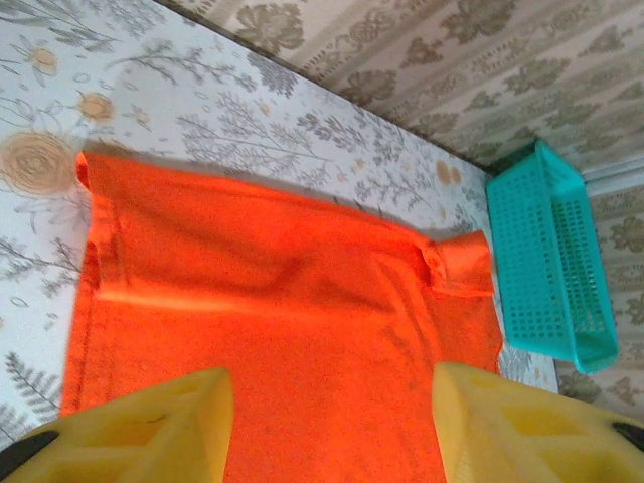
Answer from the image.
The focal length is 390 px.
Who's farther from the camera here, the spot at (392, 463) or the spot at (617, 254)? -> the spot at (617, 254)
What's the extra depth of the spot at (621, 310) beyond the spot at (252, 159)? -> approx. 38.3cm
Tell which is farther away: the spot at (305, 392) or the spot at (42, 153). -> the spot at (305, 392)
What is the Euclidean distance between the spot at (252, 159) and the spot at (392, 463)? -> approx. 32.2cm
70cm — is the spot at (215, 41) closer than that to the camera? (yes/no) -> yes
